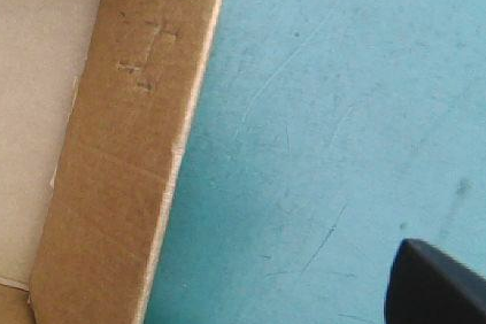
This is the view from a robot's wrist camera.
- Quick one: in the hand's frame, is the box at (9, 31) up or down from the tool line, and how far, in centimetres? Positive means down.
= -1.2
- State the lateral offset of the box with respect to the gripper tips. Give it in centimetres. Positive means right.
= -8.9
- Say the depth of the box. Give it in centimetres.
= 30.9
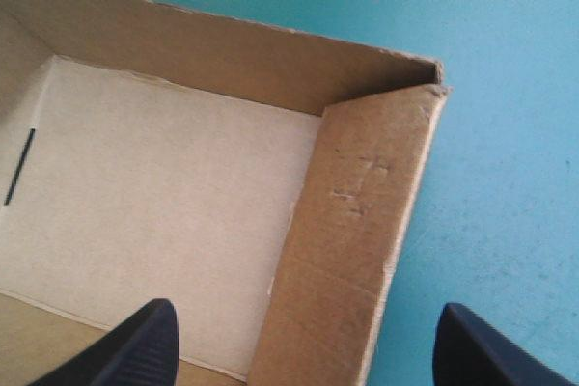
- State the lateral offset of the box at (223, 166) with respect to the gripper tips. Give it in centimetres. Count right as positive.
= -5.5
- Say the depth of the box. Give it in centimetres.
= 32.6
